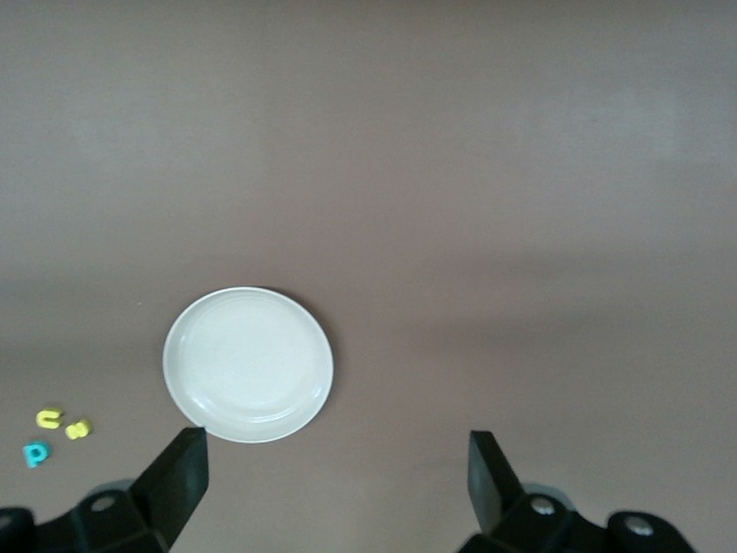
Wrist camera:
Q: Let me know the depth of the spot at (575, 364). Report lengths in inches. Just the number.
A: 22.5
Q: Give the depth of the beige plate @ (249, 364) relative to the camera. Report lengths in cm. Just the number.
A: 55.0
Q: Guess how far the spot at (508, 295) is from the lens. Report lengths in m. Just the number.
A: 0.548
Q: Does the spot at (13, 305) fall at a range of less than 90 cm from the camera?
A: Yes.
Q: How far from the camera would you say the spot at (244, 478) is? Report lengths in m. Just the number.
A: 0.589
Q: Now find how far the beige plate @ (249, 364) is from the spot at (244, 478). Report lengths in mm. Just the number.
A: 165
